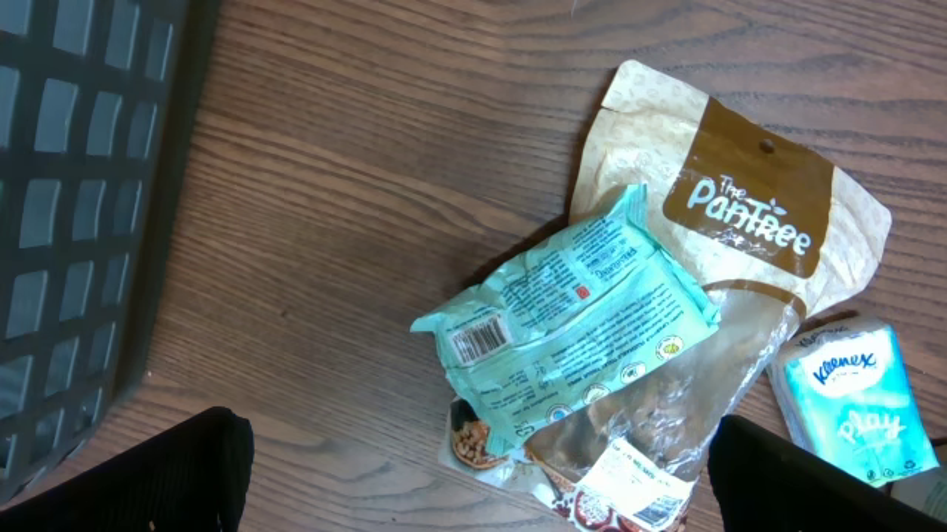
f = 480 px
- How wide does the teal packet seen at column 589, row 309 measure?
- 74 mm.
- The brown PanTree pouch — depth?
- 206 mm.
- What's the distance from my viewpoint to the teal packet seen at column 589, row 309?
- 214 mm.
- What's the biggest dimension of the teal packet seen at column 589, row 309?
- 115 mm.
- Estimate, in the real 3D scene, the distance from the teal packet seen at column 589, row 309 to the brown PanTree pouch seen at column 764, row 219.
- 84 mm.
